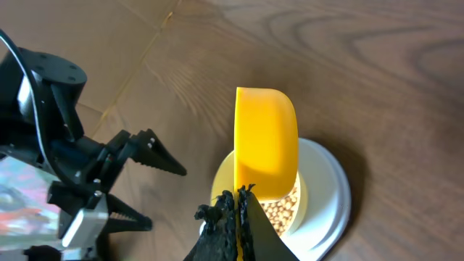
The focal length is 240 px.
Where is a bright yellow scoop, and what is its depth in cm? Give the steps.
Location: (266, 131)
Opposite edges: (266, 88), (266, 200)
Size in the image = 200 - 88 = 112 px
Actual size ≈ 5.9 cm
Distance from the camera = focal length * actual size / size in the image = 240 * 5.9 / 112 = 12.6 cm
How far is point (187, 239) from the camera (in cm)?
40.6
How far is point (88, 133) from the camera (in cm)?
91.9
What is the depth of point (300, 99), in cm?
36.5
